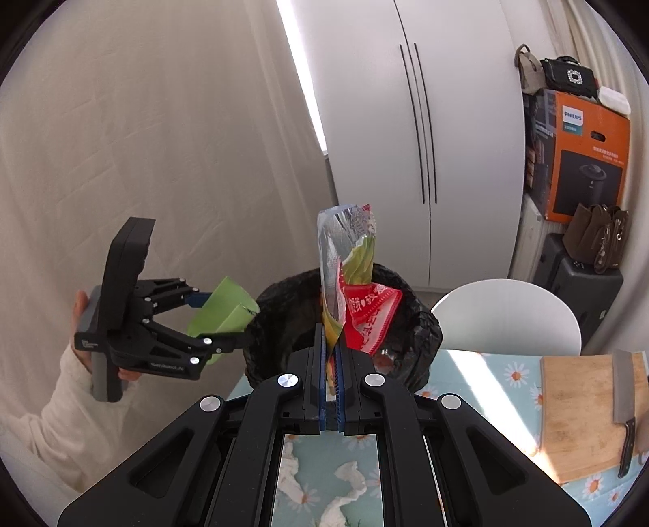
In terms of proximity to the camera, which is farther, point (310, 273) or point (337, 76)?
point (337, 76)

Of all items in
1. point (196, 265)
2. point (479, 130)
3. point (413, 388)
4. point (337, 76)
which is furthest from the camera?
point (337, 76)

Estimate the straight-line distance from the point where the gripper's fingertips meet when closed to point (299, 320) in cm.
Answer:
32.0

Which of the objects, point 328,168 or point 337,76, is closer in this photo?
point 337,76

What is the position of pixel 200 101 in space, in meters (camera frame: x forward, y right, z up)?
(0.518, -0.343, 0.470)

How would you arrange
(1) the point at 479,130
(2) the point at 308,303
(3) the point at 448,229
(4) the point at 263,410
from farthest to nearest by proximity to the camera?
(3) the point at 448,229 > (1) the point at 479,130 > (2) the point at 308,303 > (4) the point at 263,410

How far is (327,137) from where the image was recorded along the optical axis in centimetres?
113.3

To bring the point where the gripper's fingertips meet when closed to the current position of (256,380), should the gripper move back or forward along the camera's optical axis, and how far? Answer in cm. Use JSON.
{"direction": "forward", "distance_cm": 13.0}

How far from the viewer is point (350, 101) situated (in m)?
0.966

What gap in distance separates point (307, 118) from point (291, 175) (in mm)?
342

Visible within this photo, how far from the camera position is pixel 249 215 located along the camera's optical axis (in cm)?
75.9

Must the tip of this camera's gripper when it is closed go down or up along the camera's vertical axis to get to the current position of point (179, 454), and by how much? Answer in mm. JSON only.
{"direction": "down", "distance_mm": 17}

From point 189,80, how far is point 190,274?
21.51 inches

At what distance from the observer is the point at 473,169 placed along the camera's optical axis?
938 millimetres

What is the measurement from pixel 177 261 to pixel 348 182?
3.179 ft

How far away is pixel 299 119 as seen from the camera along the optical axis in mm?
958

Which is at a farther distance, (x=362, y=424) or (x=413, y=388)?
(x=413, y=388)

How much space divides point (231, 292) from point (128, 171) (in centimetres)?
43.4

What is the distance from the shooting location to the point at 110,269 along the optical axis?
12.6 centimetres

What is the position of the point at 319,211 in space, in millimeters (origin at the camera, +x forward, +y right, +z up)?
(1165, -20, 276)

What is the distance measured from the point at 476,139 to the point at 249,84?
0.955m

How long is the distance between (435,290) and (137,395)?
1564 mm

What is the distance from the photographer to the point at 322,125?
1.097 metres

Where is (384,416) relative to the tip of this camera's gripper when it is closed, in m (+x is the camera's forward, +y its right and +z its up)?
(-0.067, 0.017, -0.007)

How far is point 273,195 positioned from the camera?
33.84 inches

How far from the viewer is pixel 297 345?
449mm

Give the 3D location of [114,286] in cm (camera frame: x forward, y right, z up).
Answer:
(13.1, -14.9, -1.2)
